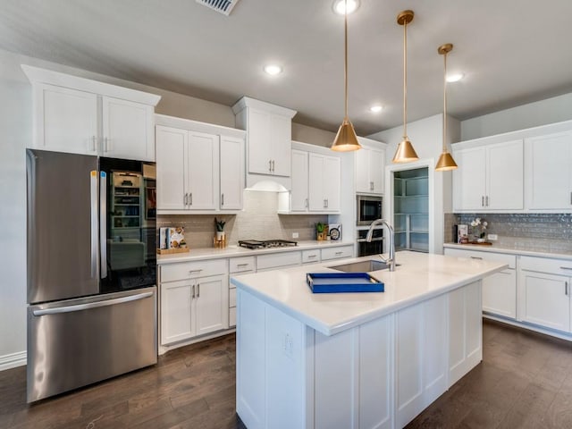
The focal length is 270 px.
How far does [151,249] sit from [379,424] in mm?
2154

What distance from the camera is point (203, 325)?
2.89 m

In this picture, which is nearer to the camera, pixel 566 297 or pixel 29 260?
pixel 29 260

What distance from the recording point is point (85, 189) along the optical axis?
2.16m

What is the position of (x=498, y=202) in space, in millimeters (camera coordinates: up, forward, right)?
(159, 3619, 2800)

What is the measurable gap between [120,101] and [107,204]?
3.27 ft

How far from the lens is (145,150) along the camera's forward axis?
2.64 meters

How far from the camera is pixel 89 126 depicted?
2.39 meters

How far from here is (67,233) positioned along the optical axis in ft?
6.88

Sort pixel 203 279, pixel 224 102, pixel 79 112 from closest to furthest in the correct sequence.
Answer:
pixel 79 112 → pixel 203 279 → pixel 224 102

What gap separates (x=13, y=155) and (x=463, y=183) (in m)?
5.22

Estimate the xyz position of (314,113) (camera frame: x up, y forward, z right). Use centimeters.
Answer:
(145, 395, 41)

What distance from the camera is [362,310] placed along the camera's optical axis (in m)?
1.29

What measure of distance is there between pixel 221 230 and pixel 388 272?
213cm

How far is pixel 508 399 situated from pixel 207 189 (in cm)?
328

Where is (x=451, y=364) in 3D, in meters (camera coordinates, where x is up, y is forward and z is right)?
(-1.18, 2.16, 1.30)

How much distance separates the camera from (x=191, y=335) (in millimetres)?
2828

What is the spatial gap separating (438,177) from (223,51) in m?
3.28

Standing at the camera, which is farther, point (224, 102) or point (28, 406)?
point (224, 102)

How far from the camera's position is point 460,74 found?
2846 mm

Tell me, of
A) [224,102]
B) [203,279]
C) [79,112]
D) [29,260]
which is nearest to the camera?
[29,260]

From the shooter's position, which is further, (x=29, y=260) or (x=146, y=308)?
(x=146, y=308)

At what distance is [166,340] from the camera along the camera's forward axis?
8.84ft
